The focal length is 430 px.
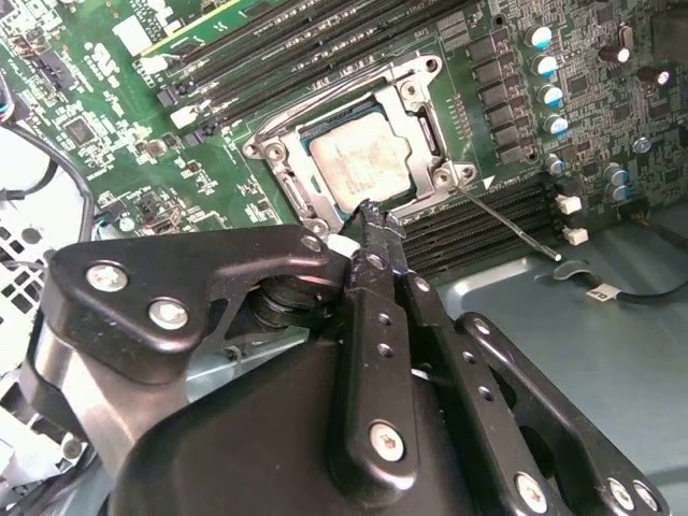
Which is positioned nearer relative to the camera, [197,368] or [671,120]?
[671,120]

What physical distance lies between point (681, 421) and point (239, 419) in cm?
16.5

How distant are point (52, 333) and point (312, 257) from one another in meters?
0.056

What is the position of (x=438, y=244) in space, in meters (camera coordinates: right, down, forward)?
(0.054, -0.006, 0.239)

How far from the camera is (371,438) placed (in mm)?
62

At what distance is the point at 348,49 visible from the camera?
7.35 inches

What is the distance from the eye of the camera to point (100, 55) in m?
0.192

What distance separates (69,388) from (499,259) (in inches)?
8.77

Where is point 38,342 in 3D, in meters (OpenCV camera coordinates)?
(-0.052, 0.015, 0.073)

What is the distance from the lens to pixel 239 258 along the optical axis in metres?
0.091

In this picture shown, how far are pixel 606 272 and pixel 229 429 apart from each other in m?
0.212

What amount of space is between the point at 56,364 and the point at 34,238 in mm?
233

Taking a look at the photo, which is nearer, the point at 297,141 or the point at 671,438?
the point at 671,438

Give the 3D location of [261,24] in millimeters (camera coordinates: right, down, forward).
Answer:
(-34, -99, 181)

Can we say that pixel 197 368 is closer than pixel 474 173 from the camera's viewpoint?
No

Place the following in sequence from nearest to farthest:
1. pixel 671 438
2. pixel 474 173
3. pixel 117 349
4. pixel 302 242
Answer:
pixel 117 349 → pixel 302 242 → pixel 671 438 → pixel 474 173

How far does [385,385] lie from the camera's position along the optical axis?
0.073m

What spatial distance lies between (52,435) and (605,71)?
13.10 inches

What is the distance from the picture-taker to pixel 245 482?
5.5 centimetres

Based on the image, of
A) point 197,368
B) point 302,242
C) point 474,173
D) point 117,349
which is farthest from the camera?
point 197,368

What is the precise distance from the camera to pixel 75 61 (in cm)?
19.3

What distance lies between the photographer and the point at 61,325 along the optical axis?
0.216ft

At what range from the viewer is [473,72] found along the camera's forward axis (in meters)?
0.191
